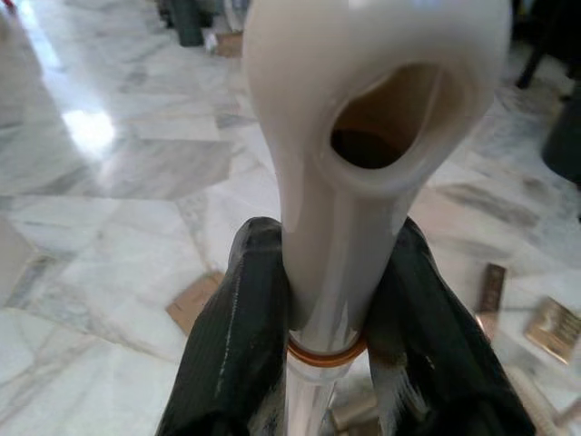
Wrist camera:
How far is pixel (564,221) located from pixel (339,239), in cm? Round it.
Straight line: 128 centimeters.
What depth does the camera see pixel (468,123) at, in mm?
67 millimeters or so.
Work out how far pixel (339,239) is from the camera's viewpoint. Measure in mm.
It's 61 millimeters away.
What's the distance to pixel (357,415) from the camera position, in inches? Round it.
I'd say 28 inches.
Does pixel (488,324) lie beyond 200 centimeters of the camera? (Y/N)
N
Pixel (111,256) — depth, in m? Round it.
That's 1.00 meters.
